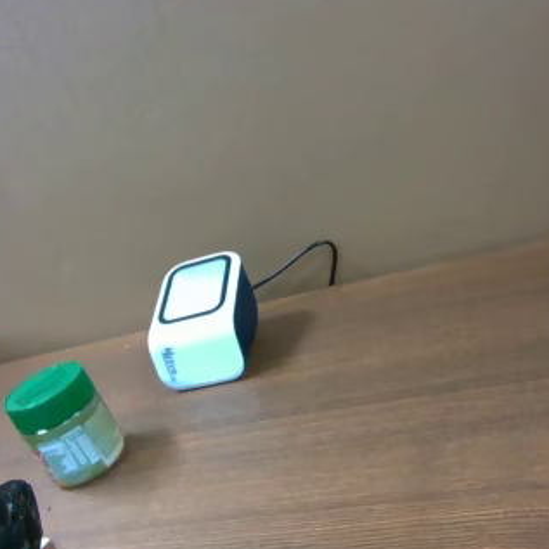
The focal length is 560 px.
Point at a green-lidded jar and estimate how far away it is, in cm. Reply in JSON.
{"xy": [59, 414], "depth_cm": 42.8}
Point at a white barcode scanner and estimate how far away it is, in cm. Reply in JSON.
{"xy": [205, 312], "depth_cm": 52.3}
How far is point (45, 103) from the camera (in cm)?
60.4
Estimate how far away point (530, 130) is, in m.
0.547
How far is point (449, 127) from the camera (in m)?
0.556
